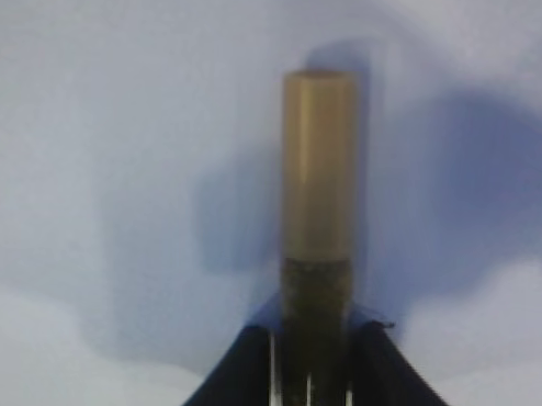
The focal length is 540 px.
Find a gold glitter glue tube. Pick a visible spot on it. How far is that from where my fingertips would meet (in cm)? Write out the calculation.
Where the fingertips would meet: pixel (312, 364), depth ≈ 12.0 cm
Gold glitter glue tube: pixel (319, 97), depth ≈ 9.0 cm
Ahead = object depth - fingertip depth = 9.0 - 12.0 = -3.0 cm
Right of the fingertips ≈ 0.1 cm
Down from the fingertips ≈ -5.3 cm
Distance = √(ahead² + right² + down²) = √((-3.0)² + 0.1² + (-5.3)²) = 6.1 cm
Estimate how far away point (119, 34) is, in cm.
9.2
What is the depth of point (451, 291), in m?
0.112
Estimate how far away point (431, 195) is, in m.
0.104
